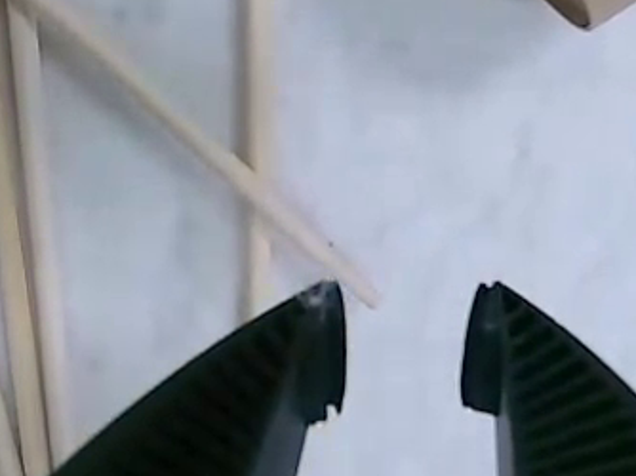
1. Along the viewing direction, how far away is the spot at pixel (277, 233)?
approximately 0.198 meters
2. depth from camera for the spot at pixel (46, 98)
approximately 0.195 meters
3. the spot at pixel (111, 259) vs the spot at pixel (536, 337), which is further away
the spot at pixel (111, 259)
